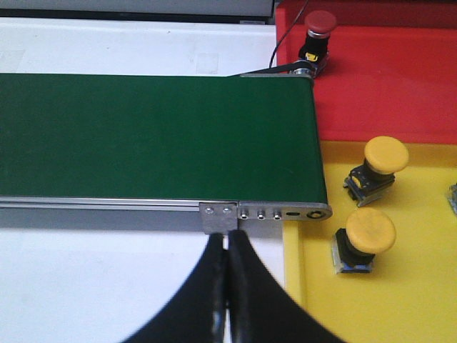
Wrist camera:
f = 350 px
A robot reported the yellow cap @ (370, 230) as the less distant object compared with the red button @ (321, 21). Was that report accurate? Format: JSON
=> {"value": "yes"}
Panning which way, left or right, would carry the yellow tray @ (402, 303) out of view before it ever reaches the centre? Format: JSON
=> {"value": "left"}
